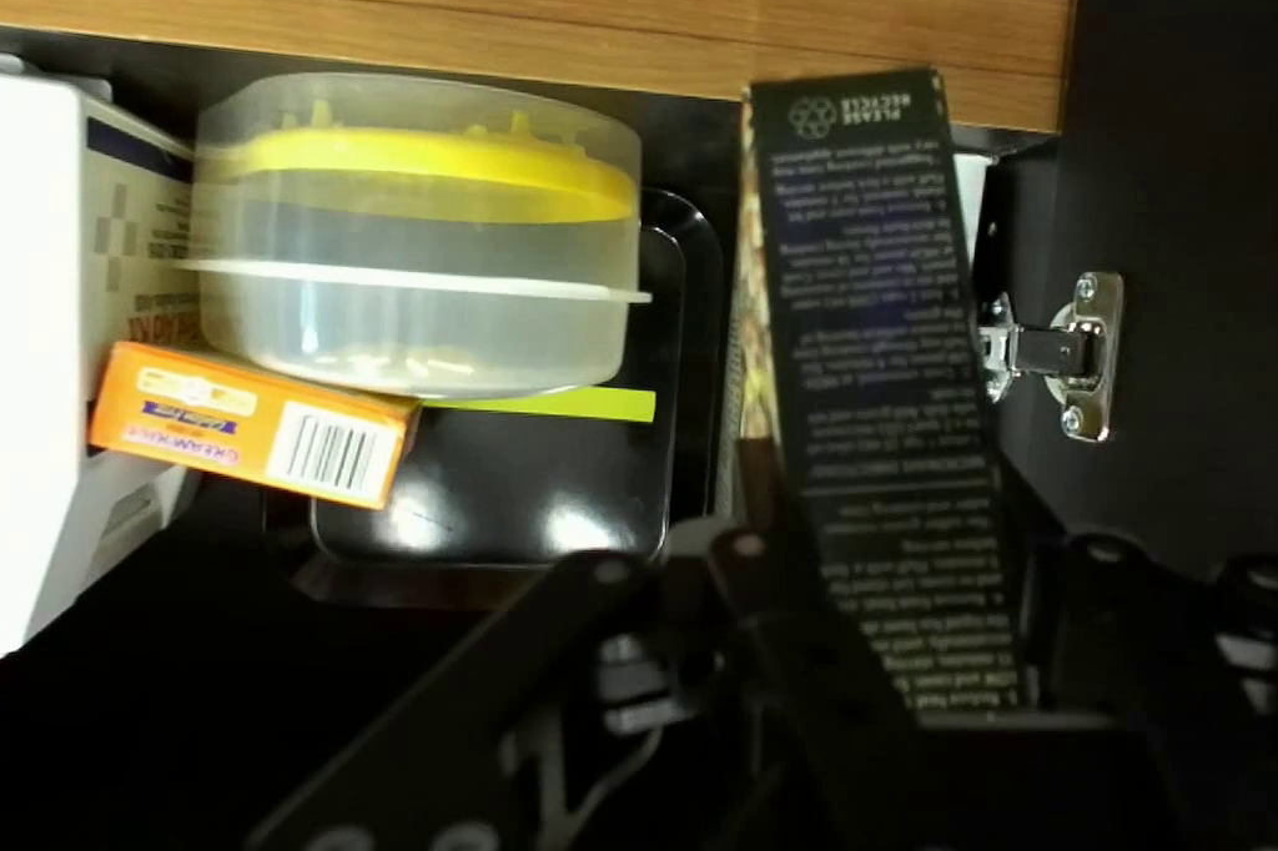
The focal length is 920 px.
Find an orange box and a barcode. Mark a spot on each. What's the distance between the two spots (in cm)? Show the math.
Orange box: at (253, 424), depth ≈ 33.9 cm
Barcode: at (338, 453), depth ≈ 34.8 cm
Offset in the image plane ≈ 3.0 cm
Depth offset = 34.8 - 33.9 = 0.9 cm
Straight-line distance = √(offset in the image plane² + depth offset²) = √(3.0² + 0.9²) = 3.1 cm
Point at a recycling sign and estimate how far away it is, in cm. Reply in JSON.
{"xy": [811, 116], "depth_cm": 15.2}
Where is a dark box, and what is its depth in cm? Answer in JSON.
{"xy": [889, 364], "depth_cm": 14.1}
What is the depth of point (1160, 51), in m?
0.27
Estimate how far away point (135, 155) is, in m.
0.36
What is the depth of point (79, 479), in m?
0.32
